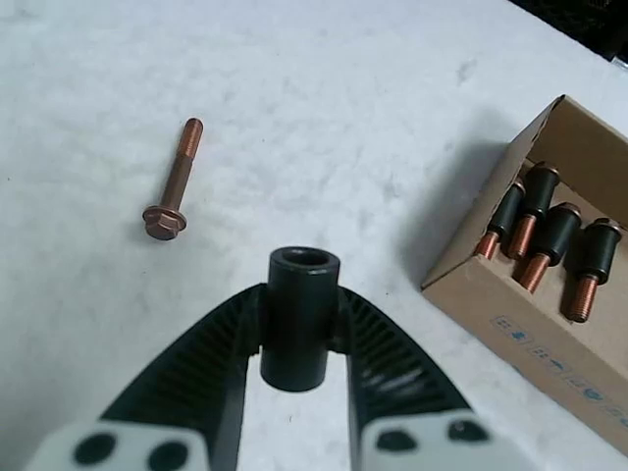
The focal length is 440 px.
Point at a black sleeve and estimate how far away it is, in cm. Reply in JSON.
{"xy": [302, 315], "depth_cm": 12.3}
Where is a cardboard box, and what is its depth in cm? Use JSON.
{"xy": [549, 323], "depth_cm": 19.2}
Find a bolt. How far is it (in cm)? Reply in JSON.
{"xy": [173, 183], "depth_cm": 23.1}
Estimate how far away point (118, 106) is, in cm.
27.3
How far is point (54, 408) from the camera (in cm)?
18.6
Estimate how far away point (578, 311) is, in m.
0.24
